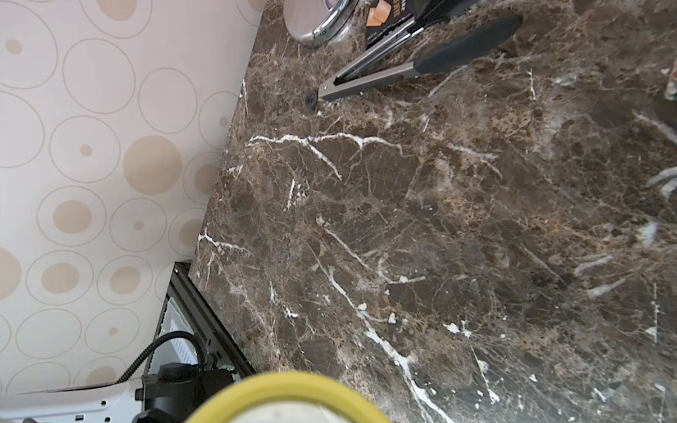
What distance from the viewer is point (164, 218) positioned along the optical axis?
704 millimetres

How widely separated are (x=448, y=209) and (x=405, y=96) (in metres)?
0.126

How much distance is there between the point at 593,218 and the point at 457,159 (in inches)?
4.50

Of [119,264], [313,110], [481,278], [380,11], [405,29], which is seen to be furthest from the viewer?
[119,264]

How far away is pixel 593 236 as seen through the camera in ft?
0.963

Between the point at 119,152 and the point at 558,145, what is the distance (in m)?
0.620

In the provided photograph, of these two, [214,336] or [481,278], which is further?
[214,336]

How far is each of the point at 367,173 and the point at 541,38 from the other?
18.8 centimetres

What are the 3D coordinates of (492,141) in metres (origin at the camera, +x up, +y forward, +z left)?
(0.055, 0.352, -0.130)

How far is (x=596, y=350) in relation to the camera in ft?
0.922

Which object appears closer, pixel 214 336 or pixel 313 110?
pixel 313 110

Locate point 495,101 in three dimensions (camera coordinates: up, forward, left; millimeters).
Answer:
(88, 356, -133)

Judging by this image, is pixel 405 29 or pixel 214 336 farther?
pixel 214 336

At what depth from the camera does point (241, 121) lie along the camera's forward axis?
0.644m

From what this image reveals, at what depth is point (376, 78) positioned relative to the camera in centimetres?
42.1

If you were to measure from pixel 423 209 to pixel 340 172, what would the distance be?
4.80 inches

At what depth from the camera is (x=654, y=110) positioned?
284mm

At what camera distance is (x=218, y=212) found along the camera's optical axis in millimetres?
656

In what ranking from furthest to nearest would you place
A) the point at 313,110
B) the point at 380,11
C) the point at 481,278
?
the point at 313,110, the point at 380,11, the point at 481,278

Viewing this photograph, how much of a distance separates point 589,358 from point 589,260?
6.4 cm

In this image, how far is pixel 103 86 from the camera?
56.5 cm

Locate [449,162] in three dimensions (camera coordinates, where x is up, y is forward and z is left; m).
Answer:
(0.042, 0.375, -0.101)

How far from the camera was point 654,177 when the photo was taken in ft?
0.912
